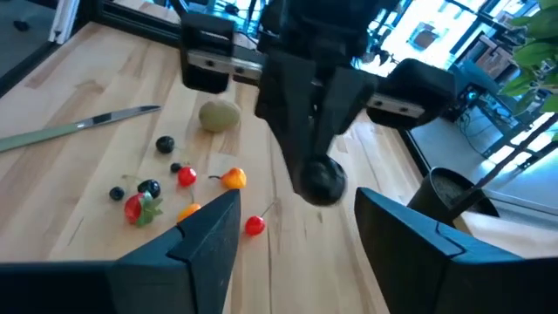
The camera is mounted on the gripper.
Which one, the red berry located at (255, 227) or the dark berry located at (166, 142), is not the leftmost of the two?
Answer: the red berry
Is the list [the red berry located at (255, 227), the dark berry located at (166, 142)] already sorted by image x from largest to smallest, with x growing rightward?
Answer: yes
